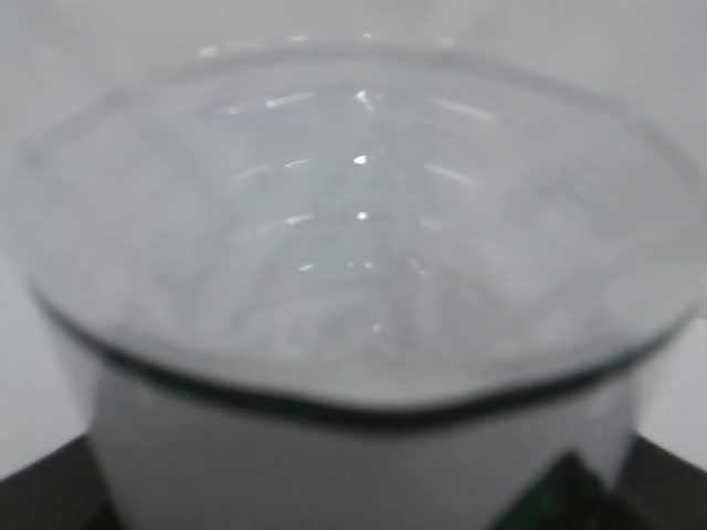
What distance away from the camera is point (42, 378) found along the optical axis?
9.85 inches

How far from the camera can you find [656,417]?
24.7cm

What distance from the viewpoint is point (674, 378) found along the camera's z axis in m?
0.270

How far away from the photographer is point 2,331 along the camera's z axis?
276 mm

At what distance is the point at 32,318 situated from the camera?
285 millimetres

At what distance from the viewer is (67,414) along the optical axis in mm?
234

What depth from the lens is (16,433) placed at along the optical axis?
0.224 meters
